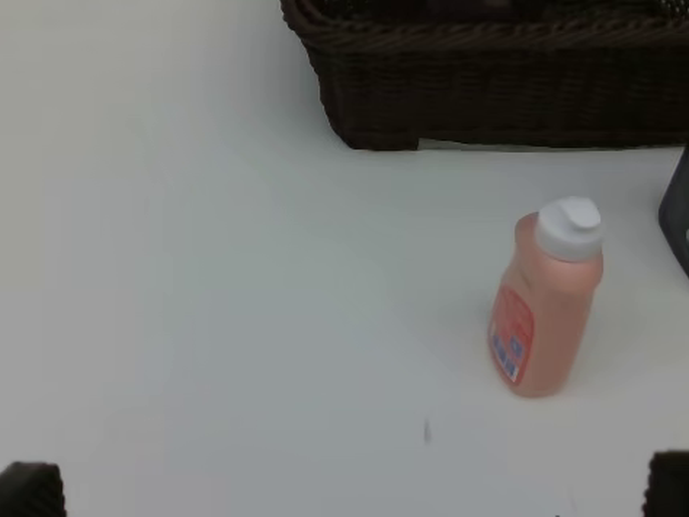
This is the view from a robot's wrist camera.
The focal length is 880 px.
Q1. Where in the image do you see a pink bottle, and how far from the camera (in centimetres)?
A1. (547, 301), 39 cm

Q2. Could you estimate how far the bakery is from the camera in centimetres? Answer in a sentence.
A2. I can't find the bakery in this picture.

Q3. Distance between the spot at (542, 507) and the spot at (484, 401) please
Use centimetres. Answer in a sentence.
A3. The distance of the spot at (542, 507) from the spot at (484, 401) is about 6 cm.

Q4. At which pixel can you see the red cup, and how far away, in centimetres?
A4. I can't see the red cup here.

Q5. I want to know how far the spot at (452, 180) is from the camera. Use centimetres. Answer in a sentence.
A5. In this image, the depth of the spot at (452, 180) is roughly 55 cm.

